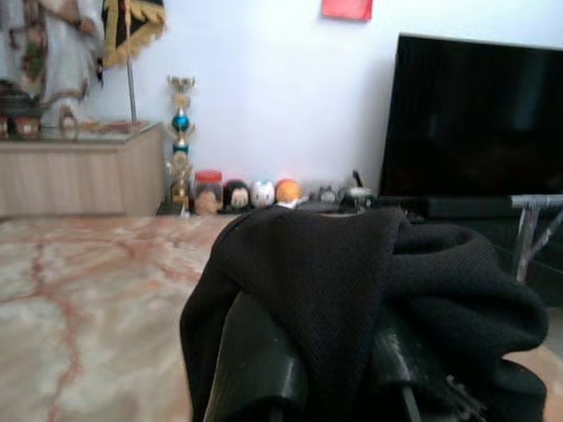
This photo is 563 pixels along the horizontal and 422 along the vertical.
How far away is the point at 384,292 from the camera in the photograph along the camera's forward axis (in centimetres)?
6.5

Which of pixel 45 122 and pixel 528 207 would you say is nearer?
pixel 528 207

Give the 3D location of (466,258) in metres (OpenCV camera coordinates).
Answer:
(0.037, 0.010, 0.072)

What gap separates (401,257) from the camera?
2.75 inches

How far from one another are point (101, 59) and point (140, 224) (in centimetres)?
74.0

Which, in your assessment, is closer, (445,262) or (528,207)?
(445,262)

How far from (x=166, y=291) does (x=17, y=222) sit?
0.49 metres

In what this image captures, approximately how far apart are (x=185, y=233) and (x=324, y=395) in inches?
27.86

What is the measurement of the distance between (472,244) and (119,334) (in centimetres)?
44.3

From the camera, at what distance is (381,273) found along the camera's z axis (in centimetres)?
6.5

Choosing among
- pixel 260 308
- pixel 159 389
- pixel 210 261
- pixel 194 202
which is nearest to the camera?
pixel 260 308

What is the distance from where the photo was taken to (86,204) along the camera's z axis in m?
0.83

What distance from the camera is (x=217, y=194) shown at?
1.31 metres

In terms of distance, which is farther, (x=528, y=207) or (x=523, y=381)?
(x=528, y=207)

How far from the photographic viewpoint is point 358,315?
2.38 inches

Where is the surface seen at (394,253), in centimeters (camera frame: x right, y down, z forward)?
(2.4, 0.9, 7.6)

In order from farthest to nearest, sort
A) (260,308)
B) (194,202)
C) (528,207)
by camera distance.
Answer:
(194,202) > (528,207) > (260,308)

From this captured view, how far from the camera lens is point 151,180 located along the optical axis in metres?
1.10

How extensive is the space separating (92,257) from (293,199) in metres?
0.87

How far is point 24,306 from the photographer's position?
47.5cm

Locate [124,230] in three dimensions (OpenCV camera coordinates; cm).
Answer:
(-32.5, 4.1, 74.6)

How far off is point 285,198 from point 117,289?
925mm

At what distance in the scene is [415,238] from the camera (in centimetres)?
7.7
